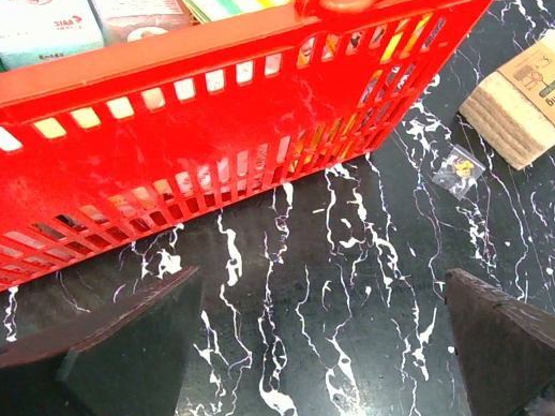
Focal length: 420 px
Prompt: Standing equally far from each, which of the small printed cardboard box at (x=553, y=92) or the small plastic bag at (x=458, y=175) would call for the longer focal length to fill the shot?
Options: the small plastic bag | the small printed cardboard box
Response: the small plastic bag

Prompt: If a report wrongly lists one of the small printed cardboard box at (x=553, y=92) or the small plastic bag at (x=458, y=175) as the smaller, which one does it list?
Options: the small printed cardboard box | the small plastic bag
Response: the small printed cardboard box

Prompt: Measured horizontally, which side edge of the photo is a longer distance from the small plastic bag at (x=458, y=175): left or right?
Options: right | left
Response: left

